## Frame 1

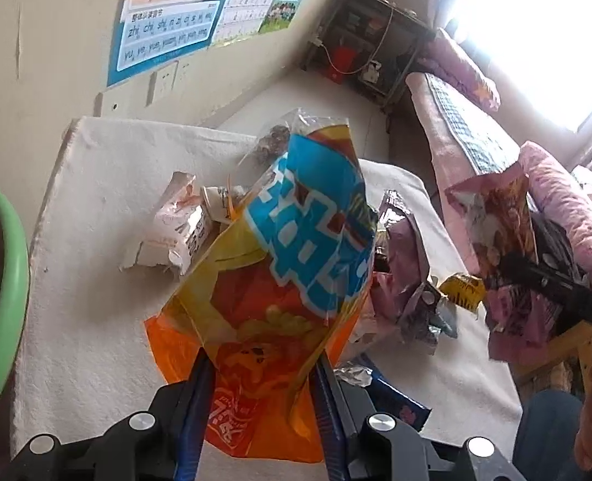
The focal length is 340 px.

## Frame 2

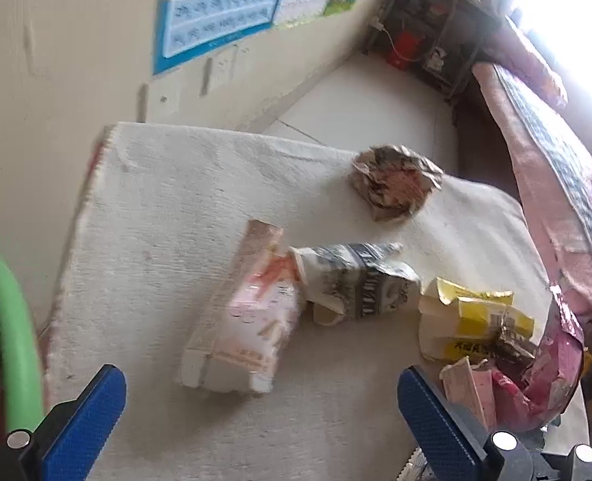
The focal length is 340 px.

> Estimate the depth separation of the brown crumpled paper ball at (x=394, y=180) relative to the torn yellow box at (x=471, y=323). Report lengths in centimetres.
I'd say 6.1 centimeters.
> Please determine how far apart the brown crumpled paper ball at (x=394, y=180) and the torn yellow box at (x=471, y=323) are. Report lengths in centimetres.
It's about 12.9 centimeters.
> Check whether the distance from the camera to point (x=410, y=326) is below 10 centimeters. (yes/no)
No.
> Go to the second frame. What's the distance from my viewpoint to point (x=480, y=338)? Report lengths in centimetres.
The camera is 21.5 centimeters from point (x=480, y=338).
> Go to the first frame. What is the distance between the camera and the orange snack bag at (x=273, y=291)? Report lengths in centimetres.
It's 9.1 centimeters away.
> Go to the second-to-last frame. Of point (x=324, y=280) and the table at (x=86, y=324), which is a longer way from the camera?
It would be the table at (x=86, y=324).
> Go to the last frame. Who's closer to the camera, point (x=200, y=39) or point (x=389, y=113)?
point (x=200, y=39)
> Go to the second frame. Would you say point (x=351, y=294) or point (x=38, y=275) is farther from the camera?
My answer is point (x=38, y=275).
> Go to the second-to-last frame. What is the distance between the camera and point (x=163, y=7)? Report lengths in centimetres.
The camera is 49.6 centimeters from point (x=163, y=7).
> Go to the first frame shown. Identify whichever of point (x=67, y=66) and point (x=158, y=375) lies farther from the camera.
I think point (x=67, y=66).
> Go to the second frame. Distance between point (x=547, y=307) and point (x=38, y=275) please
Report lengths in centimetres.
Close to 70.2 centimeters.
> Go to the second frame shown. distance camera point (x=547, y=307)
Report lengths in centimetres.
Estimated at 34.0 centimeters.
